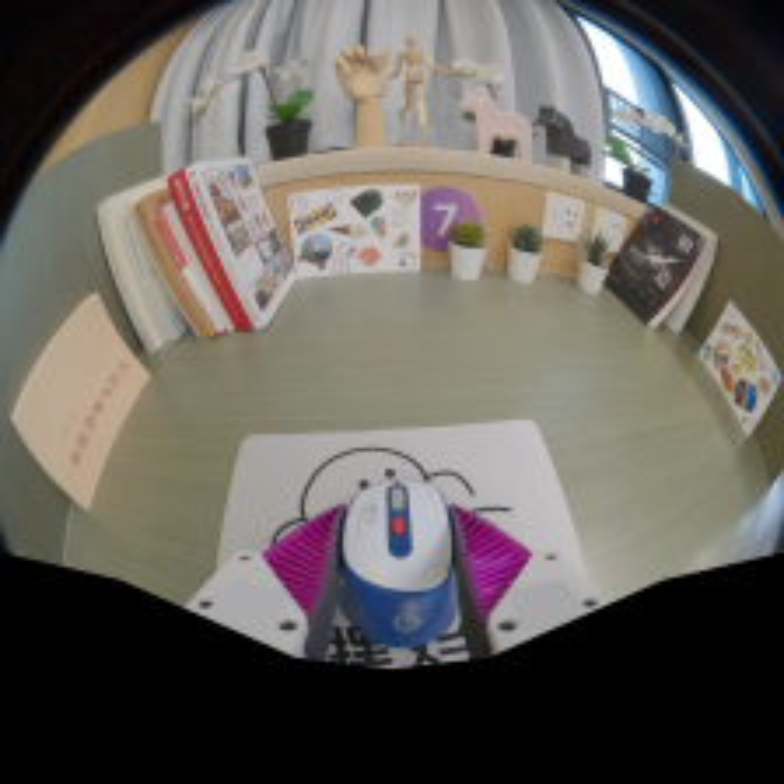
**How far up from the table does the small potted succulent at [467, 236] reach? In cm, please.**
I'd say 9.0 cm.

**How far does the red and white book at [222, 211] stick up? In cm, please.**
Its top is 22.5 cm up.

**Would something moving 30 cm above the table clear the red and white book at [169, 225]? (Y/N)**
Y

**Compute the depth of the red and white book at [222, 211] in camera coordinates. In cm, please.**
27.9 cm, roughly.

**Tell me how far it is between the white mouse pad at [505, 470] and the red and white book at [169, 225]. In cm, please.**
It's about 44.8 cm.

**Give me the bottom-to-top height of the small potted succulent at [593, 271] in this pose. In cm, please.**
I'd say 10.3 cm.

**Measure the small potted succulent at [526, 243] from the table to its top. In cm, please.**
Its top is 9.4 cm up.

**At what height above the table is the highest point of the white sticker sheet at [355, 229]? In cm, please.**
It reaches 13.3 cm.

